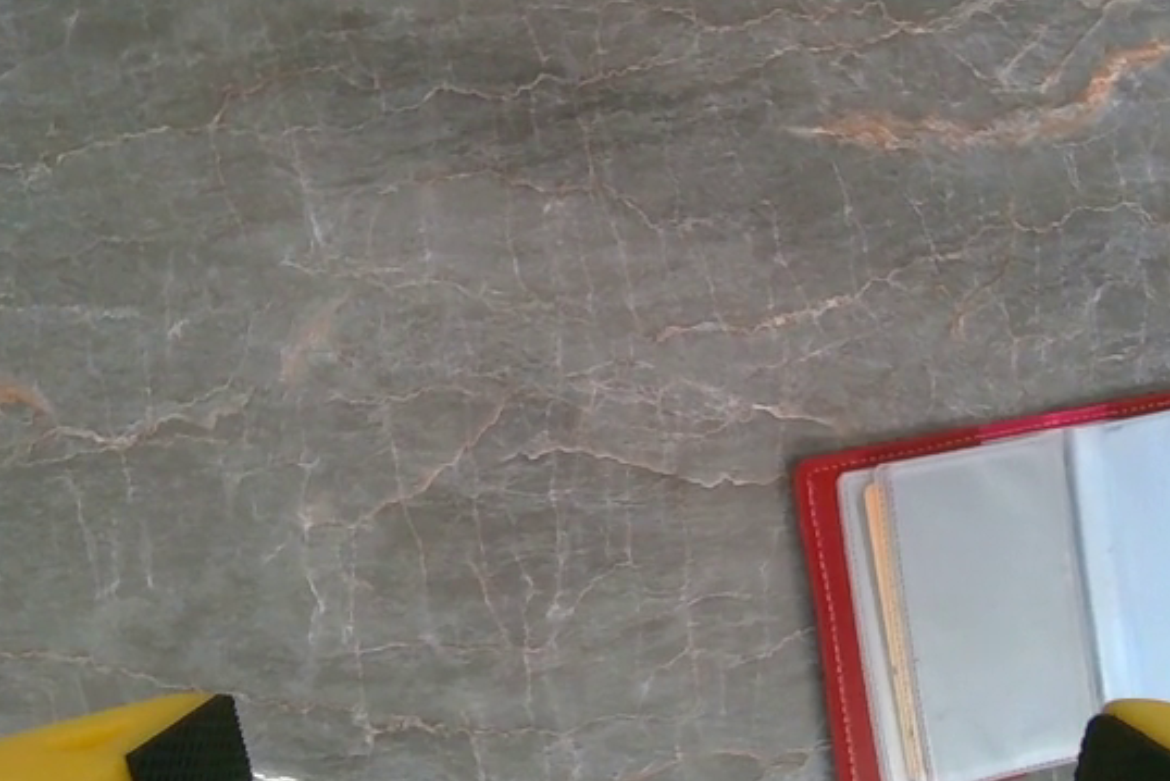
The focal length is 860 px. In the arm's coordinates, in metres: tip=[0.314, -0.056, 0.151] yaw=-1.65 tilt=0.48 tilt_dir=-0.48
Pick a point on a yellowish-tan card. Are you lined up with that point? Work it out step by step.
Yellowish-tan card: at (894, 618)
Going straight down, the gripper lands at: (561, 546)
Gap right in the image ≈ 0.092 m
Gap up in the image ≈ -0.022 m
Image right, in the arm's axes = (cos(yaw), sin(yaw)) = (cos(-1.65), sin(-1.65)) = (-0.079, -0.997)
Image up, in the arm's axes = (-sin(yaw), cos(yaw)) = (0.997, -0.079)
Move = gap right × image right + gap up × image up = 0.092 × (-0.079, -0.997) + (-0.022) × (0.997, -0.079) = (-0.029, -0.090) m
Goal = tip + move = (0.314, -0.056) + (-0.029, -0.090) = (0.285, -0.146) m
Length of the move = √((-0.029)² + (-0.090)²) = 0.095 m
Lined up (within 0.02 m)? 0.095 ≥ 0.02, so no
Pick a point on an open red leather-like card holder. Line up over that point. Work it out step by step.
Open red leather-like card holder: at (1064, 594)
Going straight down, the gripper lands at: (561, 546)
Gap right in the image ≈ 0.144 m
Gap up in the image ≈ -0.018 m
Image right, in the arm's axes = (cos(yaw), sin(yaw)) = (cos(-1.65), sin(-1.65)) = (-0.079, -0.997)
Image up, in the arm's axes = (-sin(yaw), cos(yaw)) = (0.997, -0.079)
Move = gap right × image right + gap up × image up = 0.144 × (-0.079, -0.997) + (-0.018) × (0.997, -0.079) = (-0.029, -0.142) m
Goal = tip + move = (0.314, -0.056) + (-0.029, -0.142) = (0.285, -0.198) m
Length of the move = √((-0.029)² + (-0.142)²) = 0.145 m
Lined up before moving (within 0.02 m)? 0.145 ≥ 0.02, so no
